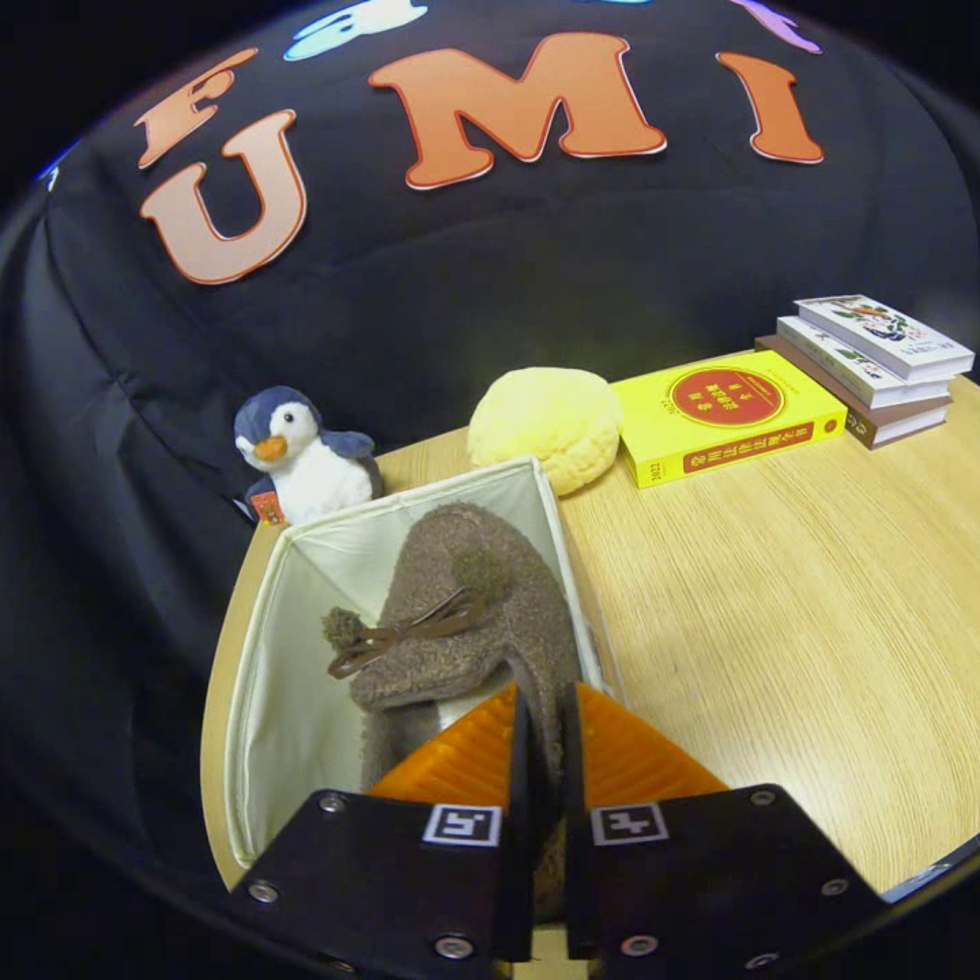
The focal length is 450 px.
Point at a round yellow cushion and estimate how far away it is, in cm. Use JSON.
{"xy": [545, 417], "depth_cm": 39.4}
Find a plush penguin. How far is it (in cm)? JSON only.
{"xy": [315, 464], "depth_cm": 43.6}
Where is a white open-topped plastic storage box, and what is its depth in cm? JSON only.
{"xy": [285, 753], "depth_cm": 18.1}
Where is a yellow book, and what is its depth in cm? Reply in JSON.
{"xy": [727, 410], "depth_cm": 45.4}
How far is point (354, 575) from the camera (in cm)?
31.3
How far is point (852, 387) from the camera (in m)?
0.42
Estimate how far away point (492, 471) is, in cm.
26.5
